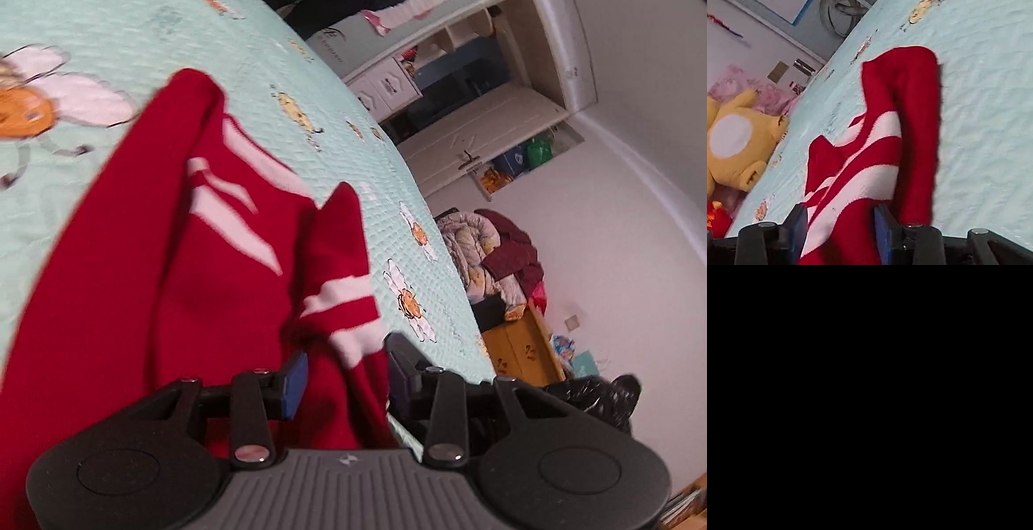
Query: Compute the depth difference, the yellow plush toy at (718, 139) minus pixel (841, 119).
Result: 0.731 m
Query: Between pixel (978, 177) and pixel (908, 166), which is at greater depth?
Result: Pixel (908, 166)
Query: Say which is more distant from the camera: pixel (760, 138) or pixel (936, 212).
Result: Pixel (760, 138)
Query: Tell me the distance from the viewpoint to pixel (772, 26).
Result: 2.443 m
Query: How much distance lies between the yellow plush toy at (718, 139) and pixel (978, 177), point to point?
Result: 1.319 m
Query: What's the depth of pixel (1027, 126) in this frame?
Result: 0.138 m
